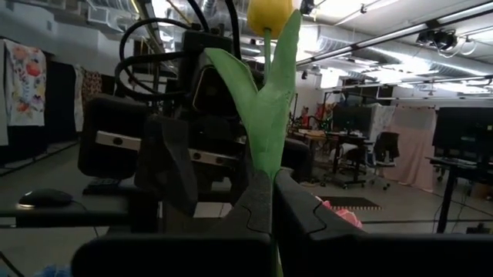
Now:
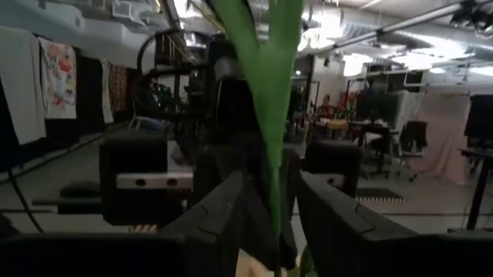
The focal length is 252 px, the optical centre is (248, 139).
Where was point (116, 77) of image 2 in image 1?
[90, 84]
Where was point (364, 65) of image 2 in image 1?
[340, 78]
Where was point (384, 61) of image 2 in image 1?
[358, 75]
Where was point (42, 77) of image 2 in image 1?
[6, 81]
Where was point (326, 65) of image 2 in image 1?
[304, 78]
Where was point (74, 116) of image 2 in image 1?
[42, 123]
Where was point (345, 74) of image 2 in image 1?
[322, 86]
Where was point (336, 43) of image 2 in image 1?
[313, 56]
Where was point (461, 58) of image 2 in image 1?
[426, 74]
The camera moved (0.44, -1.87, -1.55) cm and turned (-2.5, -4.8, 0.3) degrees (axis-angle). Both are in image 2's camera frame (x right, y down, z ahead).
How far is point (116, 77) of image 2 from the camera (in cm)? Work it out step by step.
Same point in image 1: (90, 84)
Lens distortion: small
Corrected for the turn = (90, 84) rotated by (2.5, 4.8, -0.3) degrees = (116, 76)
Shift in y = 76 - 77 = -1 px, too small to triangulate
Depth: about 501.2 cm
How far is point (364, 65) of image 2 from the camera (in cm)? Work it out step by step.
Same point in image 1: (340, 78)
Lens distortion: small
Corrected for the turn = (340, 78) rotated by (2.5, 4.8, -0.3) degrees = (366, 63)
Shift in x = 366 - 364 = 2 px, too small to triangulate
Depth: about 524.5 cm
